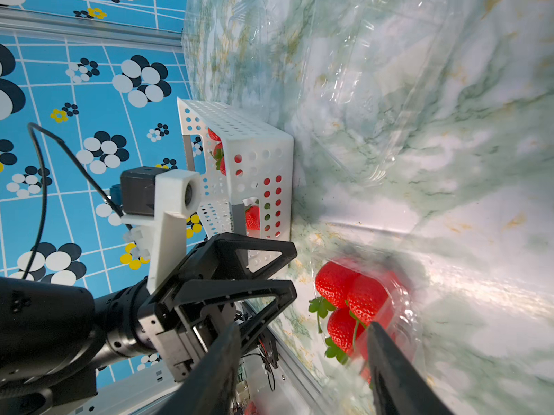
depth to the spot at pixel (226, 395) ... 8.4 cm
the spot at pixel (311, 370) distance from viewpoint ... 33.5 cm
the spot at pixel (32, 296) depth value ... 17.3 cm
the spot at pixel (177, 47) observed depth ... 72.1 cm
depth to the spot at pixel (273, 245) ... 23.0 cm
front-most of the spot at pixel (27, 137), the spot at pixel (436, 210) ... The spot at pixel (436, 210)
